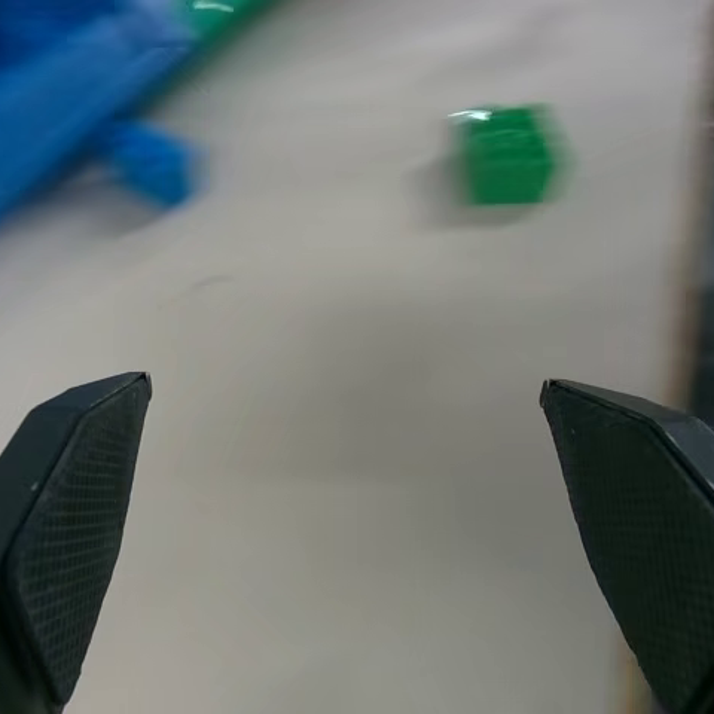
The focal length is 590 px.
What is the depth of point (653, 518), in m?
0.071
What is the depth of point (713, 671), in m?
0.061
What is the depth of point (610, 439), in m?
0.082
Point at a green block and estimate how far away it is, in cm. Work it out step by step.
Location: (505, 142)
Edges: (457, 157), (554, 153)
Apparent size = sqrt((554 - 457)**2 + (157 - 153)**2) = 97 px
True size ~ 3.4 cm
Depth = focal length * true size / apparent size = 590 * 3.4 / 97 = 20.7 cm
